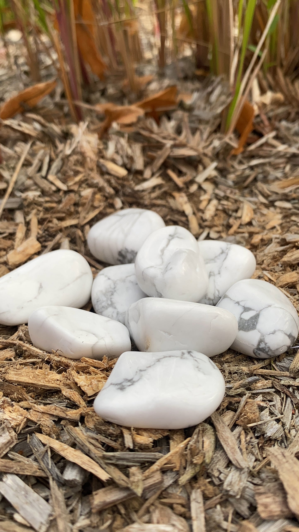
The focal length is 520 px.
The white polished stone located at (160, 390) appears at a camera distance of 128 mm.
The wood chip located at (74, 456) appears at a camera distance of 126 mm.
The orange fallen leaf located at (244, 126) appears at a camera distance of 223 mm.
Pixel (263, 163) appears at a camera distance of 217 mm.
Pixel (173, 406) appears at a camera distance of 126 mm.
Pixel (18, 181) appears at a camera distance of 198 mm.
